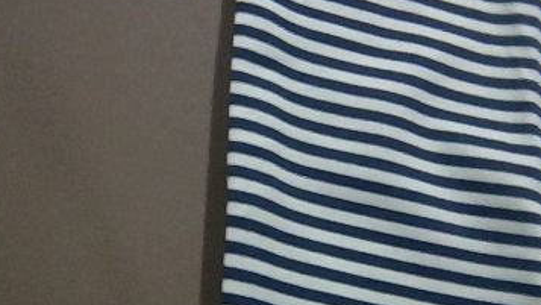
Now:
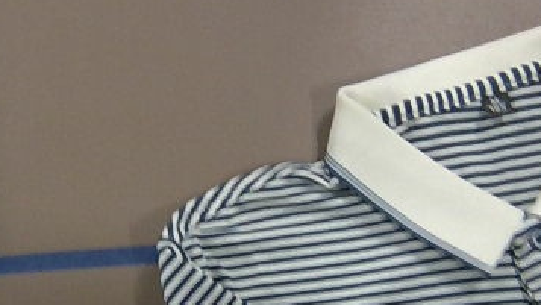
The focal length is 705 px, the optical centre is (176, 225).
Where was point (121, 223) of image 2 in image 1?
out of view
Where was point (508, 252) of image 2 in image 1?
out of view
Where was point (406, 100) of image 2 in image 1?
out of view
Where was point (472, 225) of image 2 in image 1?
out of view
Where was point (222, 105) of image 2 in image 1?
out of view
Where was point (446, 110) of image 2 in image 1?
out of view
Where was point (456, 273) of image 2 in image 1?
out of view
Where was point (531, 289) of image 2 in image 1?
out of view
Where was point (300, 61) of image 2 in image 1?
out of view
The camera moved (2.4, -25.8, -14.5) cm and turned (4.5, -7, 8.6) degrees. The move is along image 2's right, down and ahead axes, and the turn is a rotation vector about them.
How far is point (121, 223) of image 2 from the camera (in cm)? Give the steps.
In image 1: out of view, so can't triangulate
Estimated depth ≈ 38.3 cm
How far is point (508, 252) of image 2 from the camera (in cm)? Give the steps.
In image 1: out of view, so can't triangulate
Estimated depth ≈ 37.0 cm
